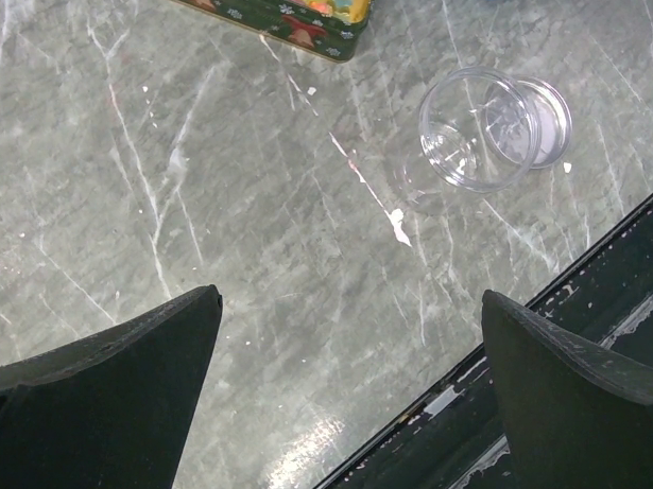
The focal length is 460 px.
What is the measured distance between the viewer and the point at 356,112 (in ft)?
1.264

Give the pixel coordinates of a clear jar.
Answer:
[479,131]

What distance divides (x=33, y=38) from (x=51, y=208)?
0.129 m

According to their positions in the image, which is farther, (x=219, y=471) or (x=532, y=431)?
(x=219, y=471)

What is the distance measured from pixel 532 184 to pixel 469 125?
0.078 metres

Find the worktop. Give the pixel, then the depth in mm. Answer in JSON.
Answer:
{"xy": [130, 179], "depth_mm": 354}

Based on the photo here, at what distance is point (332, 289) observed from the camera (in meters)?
0.365

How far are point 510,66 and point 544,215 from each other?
144 mm

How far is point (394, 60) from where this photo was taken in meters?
0.396

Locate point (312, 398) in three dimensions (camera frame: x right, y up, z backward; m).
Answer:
(-0.010, -0.118, -0.353)

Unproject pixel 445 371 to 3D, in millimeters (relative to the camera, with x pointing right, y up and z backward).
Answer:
(98, -105, -370)

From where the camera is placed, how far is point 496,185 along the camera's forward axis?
39.5 cm

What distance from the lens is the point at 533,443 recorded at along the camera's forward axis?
0.099 meters

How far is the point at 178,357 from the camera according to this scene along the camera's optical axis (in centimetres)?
12.1

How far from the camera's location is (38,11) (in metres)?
0.359

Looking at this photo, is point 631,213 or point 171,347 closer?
point 171,347

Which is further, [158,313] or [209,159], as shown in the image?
[209,159]

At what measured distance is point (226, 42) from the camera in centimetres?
37.7

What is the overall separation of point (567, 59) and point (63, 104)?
439 mm
